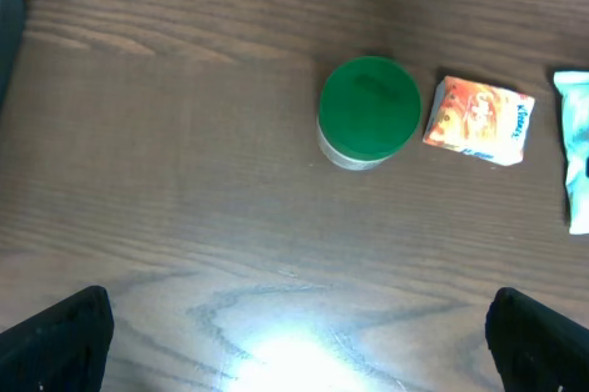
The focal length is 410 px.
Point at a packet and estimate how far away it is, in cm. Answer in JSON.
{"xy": [477, 125], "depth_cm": 30.9}
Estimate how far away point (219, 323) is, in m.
0.33
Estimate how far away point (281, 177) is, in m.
0.34
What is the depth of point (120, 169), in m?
0.34
